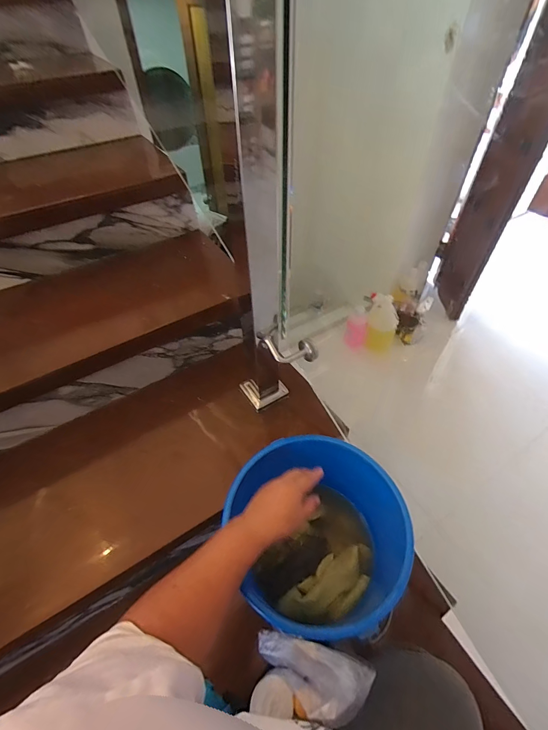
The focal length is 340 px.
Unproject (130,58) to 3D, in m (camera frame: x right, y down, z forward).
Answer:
(-0.625, -1.337, 1.485)

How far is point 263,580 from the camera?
1.866 ft

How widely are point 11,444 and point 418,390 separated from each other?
202.4cm

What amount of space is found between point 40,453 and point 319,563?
24.29 inches

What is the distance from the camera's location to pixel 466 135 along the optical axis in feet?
5.610

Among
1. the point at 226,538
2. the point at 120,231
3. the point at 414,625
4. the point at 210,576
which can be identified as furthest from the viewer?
the point at 120,231

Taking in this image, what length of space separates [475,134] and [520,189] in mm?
477

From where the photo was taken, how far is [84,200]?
842 mm

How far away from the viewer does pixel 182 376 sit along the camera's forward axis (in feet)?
2.777

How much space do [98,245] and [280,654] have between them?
92.3 centimetres

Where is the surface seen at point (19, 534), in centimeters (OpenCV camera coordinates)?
(-59.2, 39.5, 79.1)

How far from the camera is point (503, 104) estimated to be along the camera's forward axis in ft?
5.055

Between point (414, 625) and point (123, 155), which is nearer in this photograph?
point (414, 625)

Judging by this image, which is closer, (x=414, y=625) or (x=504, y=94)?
(x=414, y=625)

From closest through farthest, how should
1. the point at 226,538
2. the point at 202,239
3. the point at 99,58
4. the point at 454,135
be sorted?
the point at 226,538
the point at 202,239
the point at 99,58
the point at 454,135

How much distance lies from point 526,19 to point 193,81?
4.399ft

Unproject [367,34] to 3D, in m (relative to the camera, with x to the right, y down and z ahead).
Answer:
(0.489, -1.727, 1.780)

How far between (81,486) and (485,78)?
2430 mm

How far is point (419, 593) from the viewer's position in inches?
25.02

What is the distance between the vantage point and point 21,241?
753mm

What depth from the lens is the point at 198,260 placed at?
1.012 meters

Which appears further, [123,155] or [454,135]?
[454,135]

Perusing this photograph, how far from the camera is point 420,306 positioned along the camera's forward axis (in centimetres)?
177.5
